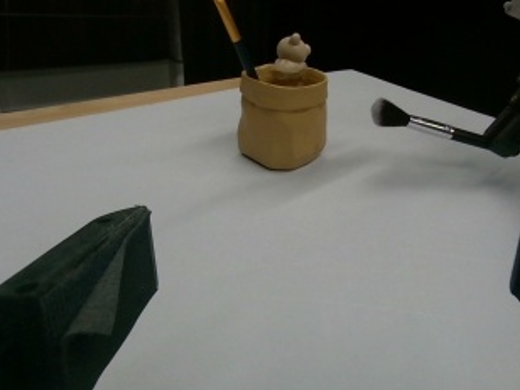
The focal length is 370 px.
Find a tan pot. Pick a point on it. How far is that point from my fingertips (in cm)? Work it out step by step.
Where the fingertips would meet: at (327, 227), depth ≈ 11.4 cm
Tan pot: at (284, 113), depth ≈ 30.1 cm
Ahead = object depth − fingertip depth = 30.1 − 11.4 = 18.7 cm
Right of the fingertips ≈ -1.9 cm
Down from the fingertips ≈ -8.1 cm
Total distance = √(ahead² + right² + down²) = √(18.7² + (-1.9)² + (-8.1)²) = 20.5 cm
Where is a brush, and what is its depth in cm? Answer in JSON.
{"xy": [242, 51], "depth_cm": 28.6}
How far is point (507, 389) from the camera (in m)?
0.181
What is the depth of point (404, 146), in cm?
41.3
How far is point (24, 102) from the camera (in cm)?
142.5
